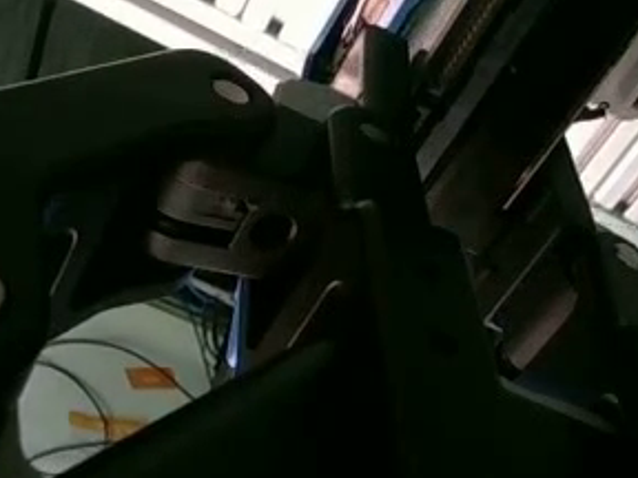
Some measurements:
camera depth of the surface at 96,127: 9.6 cm.
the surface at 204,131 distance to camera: 10.3 cm.
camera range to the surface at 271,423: 7.8 cm.
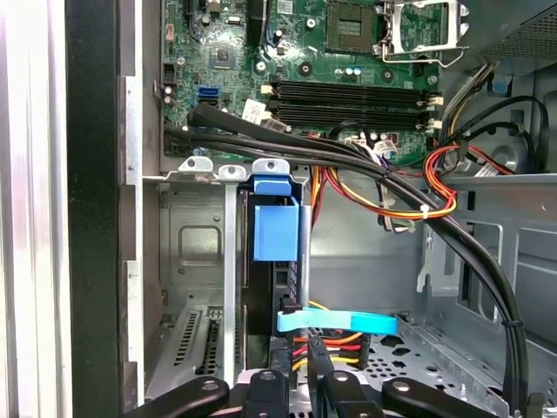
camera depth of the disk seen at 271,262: 16.8 cm.
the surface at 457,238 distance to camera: 23.4 cm.
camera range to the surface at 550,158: 31.8 cm.
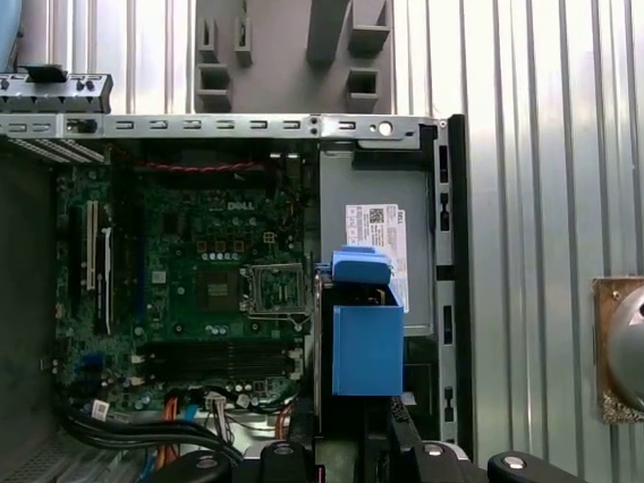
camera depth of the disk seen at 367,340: 12.8 cm.
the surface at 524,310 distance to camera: 48.7 cm.
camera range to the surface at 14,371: 37.2 cm.
